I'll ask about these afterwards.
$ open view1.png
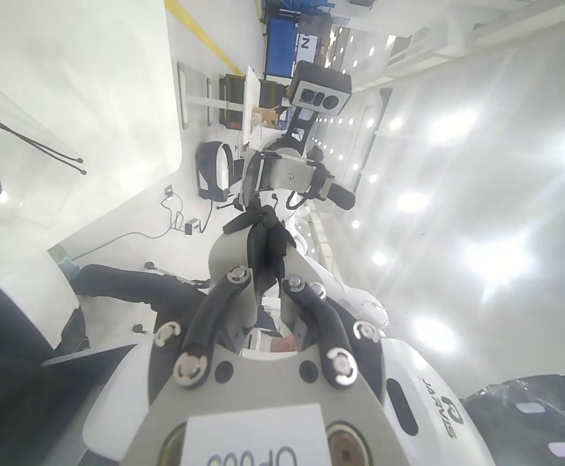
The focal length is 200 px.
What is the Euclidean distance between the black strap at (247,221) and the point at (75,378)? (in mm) Approximately 711mm.
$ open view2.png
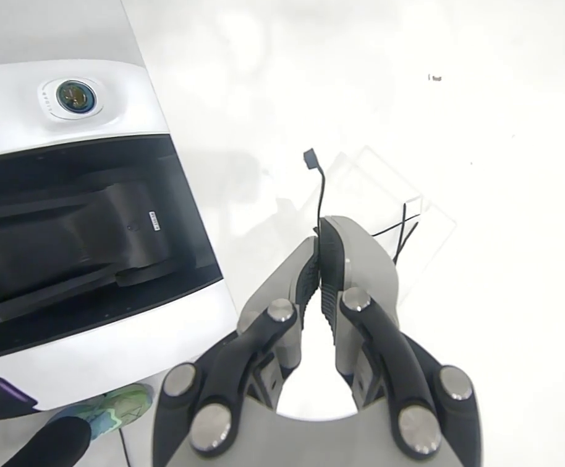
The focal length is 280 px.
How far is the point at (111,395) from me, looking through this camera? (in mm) It's roughly 886mm from the lens.
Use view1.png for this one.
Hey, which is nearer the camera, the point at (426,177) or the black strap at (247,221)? Looks like the black strap at (247,221).
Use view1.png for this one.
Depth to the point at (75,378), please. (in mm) Close to 495mm.
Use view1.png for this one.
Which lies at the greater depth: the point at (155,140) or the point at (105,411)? Probably the point at (155,140).
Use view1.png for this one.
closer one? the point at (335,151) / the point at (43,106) Closer: the point at (43,106)
